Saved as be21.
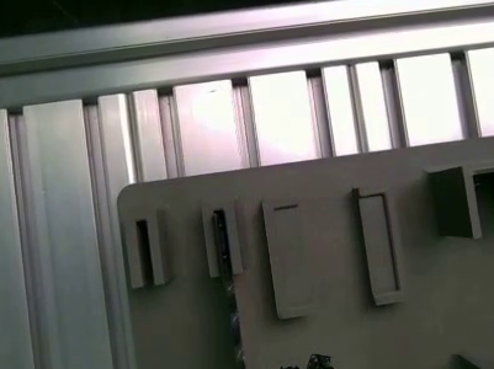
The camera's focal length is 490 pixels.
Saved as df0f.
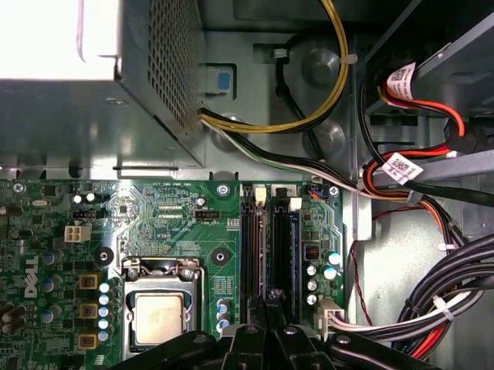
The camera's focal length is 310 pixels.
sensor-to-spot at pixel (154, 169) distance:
207 mm
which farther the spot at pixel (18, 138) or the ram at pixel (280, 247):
The ram at pixel (280, 247)
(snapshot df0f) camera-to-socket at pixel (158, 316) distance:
191 mm
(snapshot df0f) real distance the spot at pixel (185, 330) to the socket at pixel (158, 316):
19 mm
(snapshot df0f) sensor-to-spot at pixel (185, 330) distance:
191 mm
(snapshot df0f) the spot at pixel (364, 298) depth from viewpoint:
215 mm
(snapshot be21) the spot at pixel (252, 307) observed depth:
245 mm
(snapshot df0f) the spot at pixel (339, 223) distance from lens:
203 mm
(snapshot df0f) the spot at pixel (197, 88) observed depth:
172 mm
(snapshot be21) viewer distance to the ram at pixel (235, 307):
243 mm
